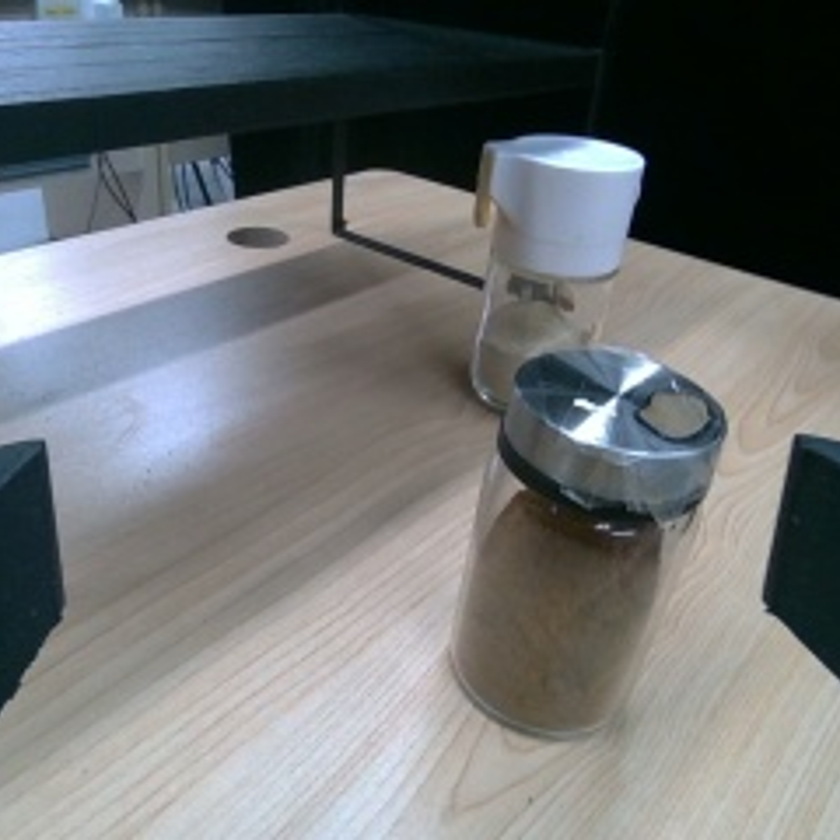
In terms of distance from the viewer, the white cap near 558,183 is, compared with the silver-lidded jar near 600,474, farther.
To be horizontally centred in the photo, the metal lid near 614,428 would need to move left.
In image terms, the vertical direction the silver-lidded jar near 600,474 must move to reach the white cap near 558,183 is up.
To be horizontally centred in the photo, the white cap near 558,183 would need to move left.
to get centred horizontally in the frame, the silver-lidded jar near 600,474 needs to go left.
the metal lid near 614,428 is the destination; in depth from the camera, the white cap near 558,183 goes closer
